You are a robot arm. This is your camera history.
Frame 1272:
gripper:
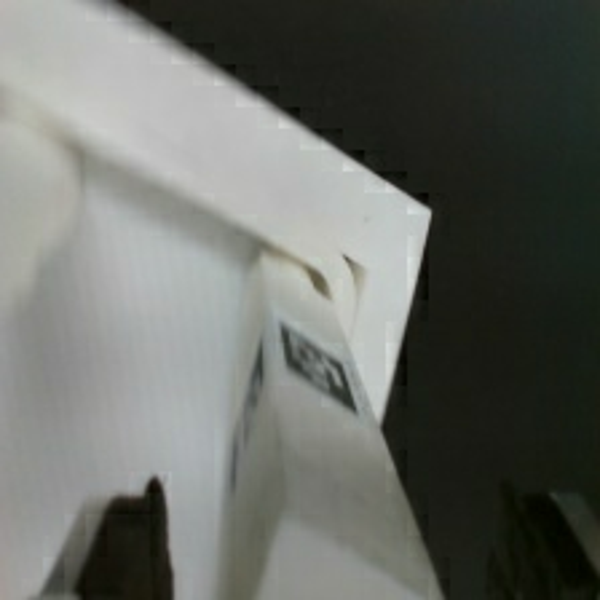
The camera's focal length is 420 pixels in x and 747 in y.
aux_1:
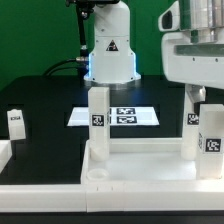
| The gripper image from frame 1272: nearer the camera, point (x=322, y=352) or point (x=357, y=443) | Point (x=357, y=443) |
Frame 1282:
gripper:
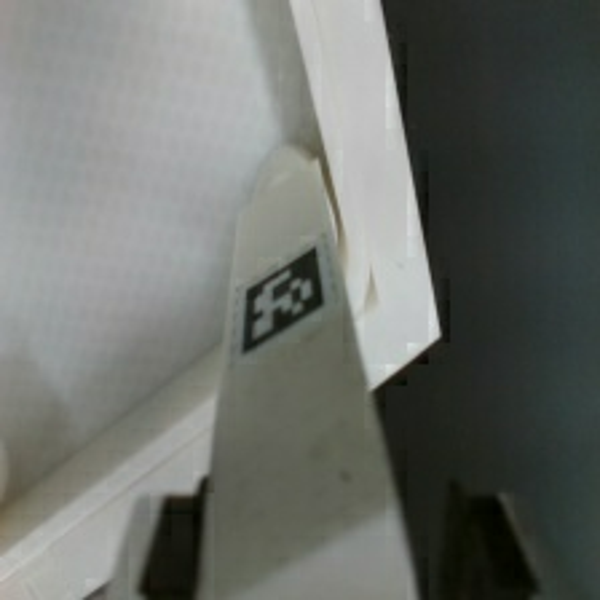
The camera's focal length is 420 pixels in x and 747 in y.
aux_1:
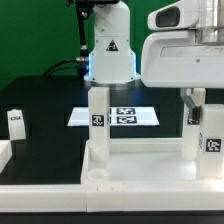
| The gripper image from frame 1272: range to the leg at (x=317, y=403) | 9.7 cm |
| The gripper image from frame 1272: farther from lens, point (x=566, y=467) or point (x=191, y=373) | Point (x=566, y=467) |
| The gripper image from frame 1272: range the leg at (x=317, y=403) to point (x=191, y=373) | 10.9 cm |
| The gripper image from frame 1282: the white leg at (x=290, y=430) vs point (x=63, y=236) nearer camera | The white leg at (x=290, y=430) |
